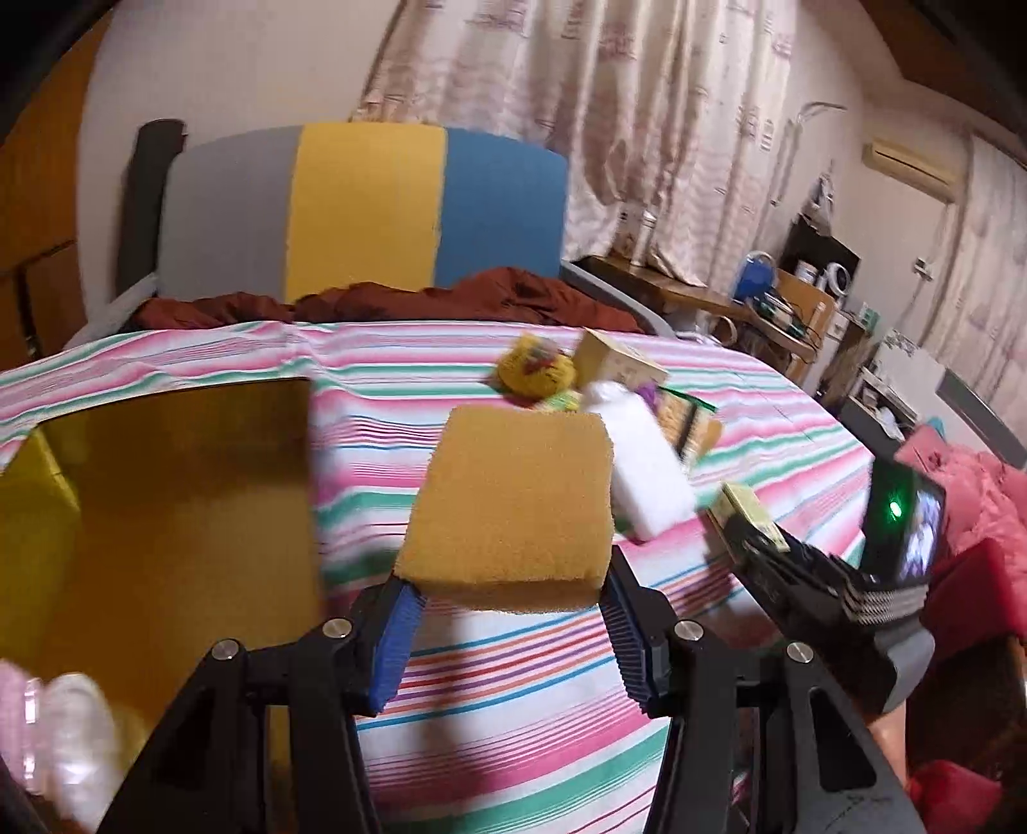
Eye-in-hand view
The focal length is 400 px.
Does the yellow sponge fit in 4 centimeters of space side to side? True or false?
false

Of the rust-brown cloth @ x=504, y=294 and the yellow sponge, which sits deeper in the scene?
rust-brown cloth

